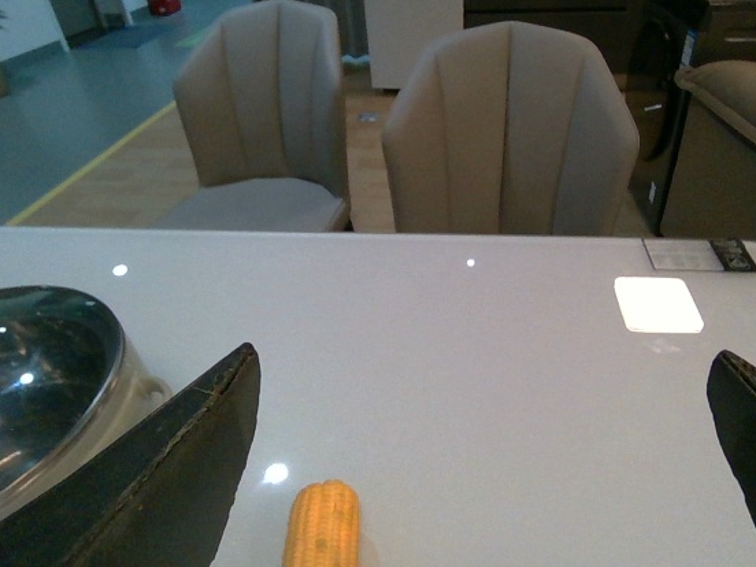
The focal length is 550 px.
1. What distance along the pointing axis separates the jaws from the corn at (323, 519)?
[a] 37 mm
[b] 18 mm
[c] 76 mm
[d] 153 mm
d
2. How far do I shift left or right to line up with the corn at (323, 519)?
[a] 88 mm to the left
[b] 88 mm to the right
a
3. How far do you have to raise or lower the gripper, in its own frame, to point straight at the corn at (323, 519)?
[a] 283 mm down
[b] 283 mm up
a
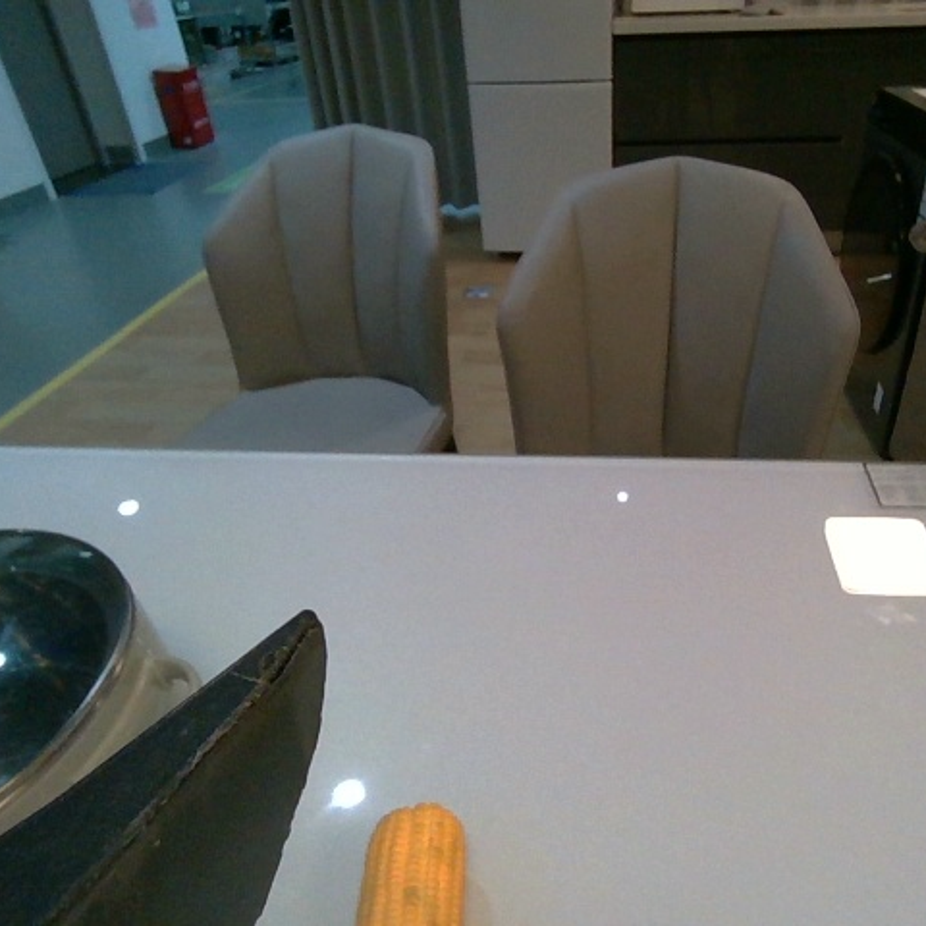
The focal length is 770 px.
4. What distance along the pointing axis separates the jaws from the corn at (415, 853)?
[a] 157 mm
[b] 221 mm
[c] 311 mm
a
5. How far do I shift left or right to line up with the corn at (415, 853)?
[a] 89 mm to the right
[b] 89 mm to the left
b
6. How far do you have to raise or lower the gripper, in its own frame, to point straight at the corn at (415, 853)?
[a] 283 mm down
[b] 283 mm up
a
